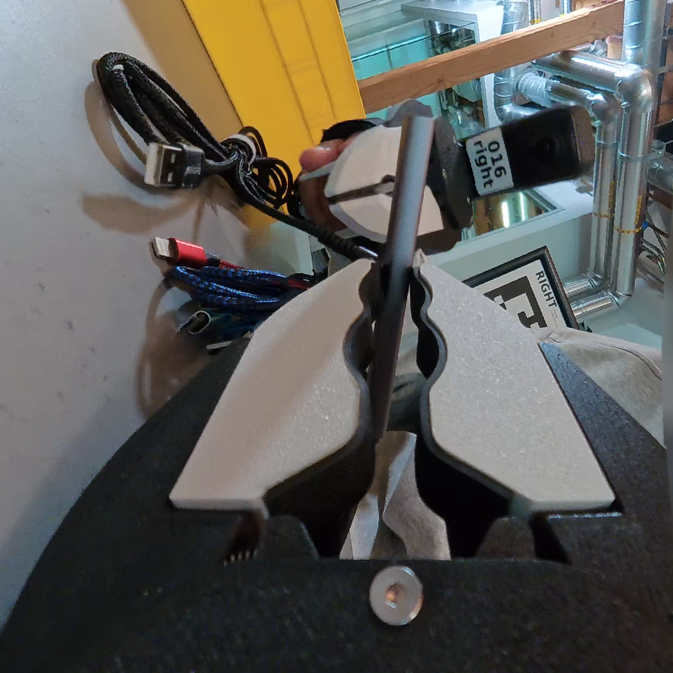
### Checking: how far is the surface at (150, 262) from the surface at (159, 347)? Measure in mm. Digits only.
29

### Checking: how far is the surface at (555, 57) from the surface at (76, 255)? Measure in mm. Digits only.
3566

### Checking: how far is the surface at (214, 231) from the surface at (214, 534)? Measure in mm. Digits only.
171

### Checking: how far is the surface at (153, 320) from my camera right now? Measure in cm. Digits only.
13.6

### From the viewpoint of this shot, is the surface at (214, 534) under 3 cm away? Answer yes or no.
No

